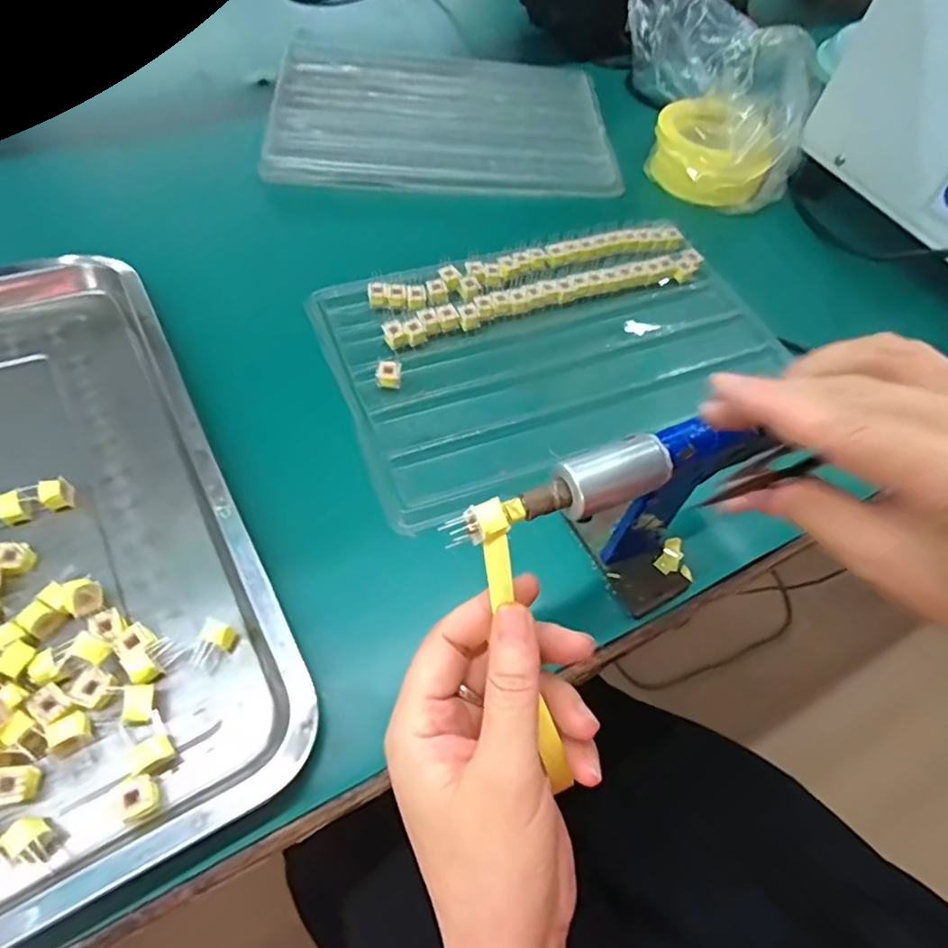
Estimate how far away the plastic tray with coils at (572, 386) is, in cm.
44.2
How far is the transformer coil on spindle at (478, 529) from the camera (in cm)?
22.3
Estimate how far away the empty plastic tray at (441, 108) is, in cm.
58.5
